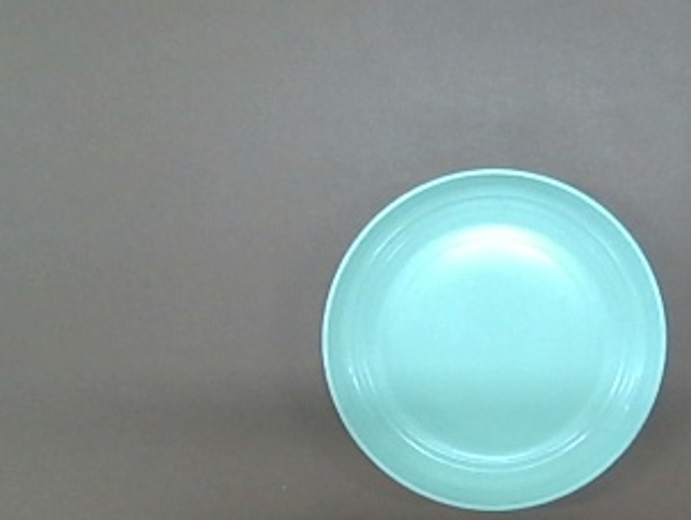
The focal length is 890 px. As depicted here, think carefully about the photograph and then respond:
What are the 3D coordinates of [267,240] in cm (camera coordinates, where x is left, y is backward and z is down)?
(4.5, -54.2, -1.0)

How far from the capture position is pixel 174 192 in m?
0.548

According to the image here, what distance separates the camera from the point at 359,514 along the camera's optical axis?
0.539m

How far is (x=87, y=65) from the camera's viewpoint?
55.3 cm

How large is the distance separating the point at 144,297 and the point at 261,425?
0.104 meters

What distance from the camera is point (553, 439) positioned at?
0.514 m

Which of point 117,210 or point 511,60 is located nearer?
point 511,60

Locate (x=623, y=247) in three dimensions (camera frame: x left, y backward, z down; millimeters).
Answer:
(-158, -493, -8)

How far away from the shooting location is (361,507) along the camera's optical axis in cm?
53.8

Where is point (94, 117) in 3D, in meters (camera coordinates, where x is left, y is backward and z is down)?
(0.144, -0.554, -0.081)

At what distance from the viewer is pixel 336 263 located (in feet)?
1.760

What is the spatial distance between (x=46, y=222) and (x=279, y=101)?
15.7cm

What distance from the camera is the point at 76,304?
22.01 inches

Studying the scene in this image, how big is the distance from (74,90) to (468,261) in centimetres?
25.1

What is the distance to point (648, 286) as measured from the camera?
19.28 inches

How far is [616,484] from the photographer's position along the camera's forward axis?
515 millimetres

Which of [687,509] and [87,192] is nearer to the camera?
[687,509]

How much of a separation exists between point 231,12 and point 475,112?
0.496ft

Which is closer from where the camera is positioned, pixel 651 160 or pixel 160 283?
pixel 651 160

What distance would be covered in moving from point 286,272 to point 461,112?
140 millimetres

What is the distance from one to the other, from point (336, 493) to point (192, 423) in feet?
0.322
